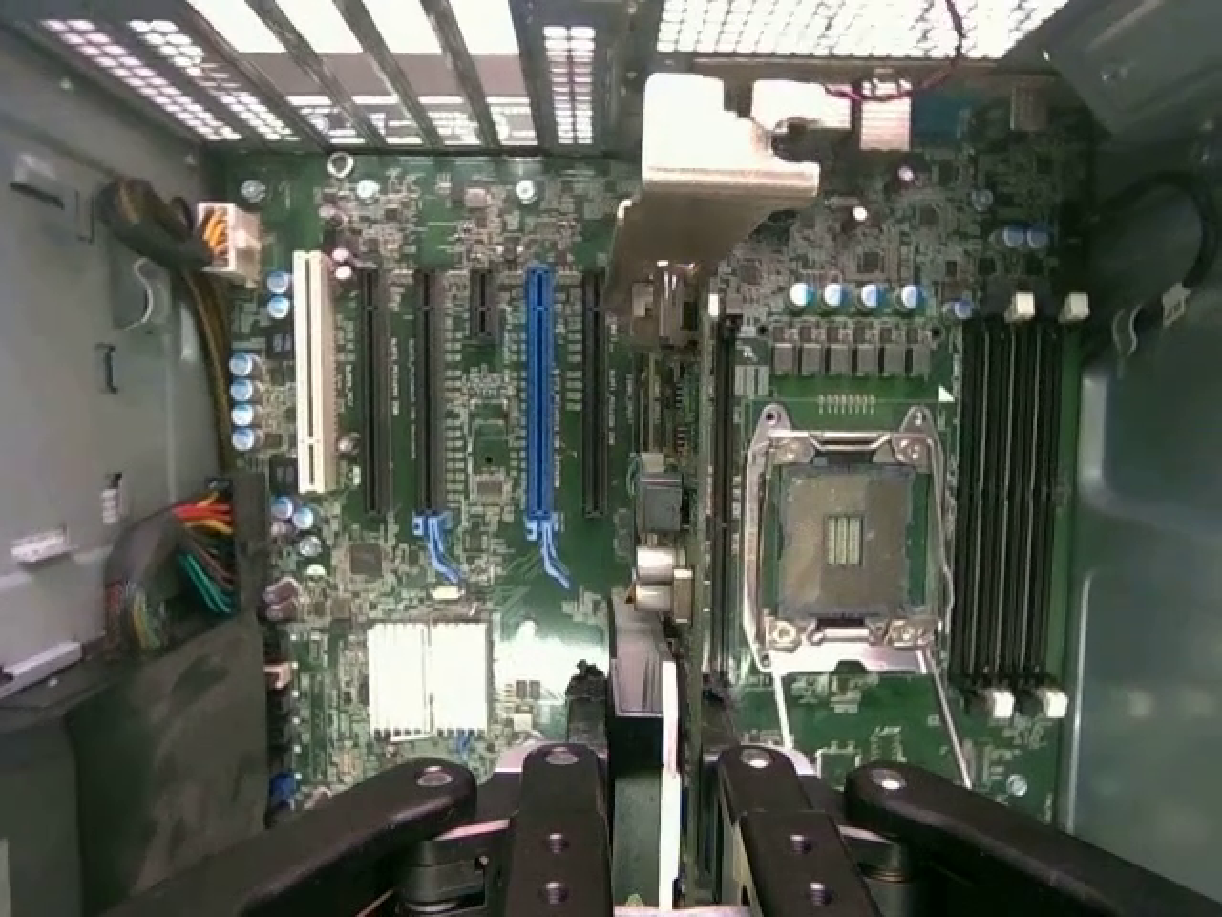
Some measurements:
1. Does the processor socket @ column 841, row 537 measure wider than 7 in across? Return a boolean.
False
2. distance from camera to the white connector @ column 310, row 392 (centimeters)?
27.0 cm
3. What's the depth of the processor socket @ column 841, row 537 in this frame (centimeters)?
28.8 cm
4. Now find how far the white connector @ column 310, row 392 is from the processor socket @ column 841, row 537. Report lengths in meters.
0.205 m
